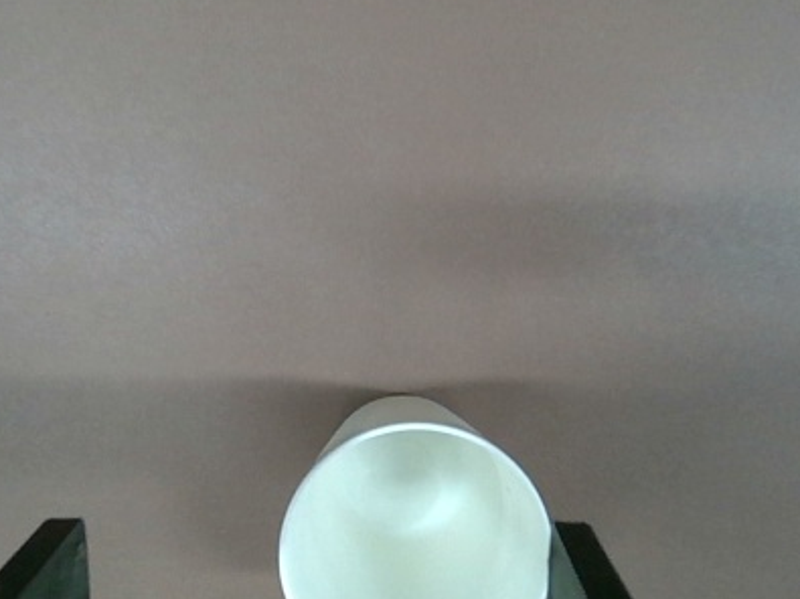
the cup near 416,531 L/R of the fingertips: right
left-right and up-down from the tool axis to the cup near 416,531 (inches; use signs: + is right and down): 1.1, 2.0
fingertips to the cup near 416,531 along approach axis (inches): 5.2
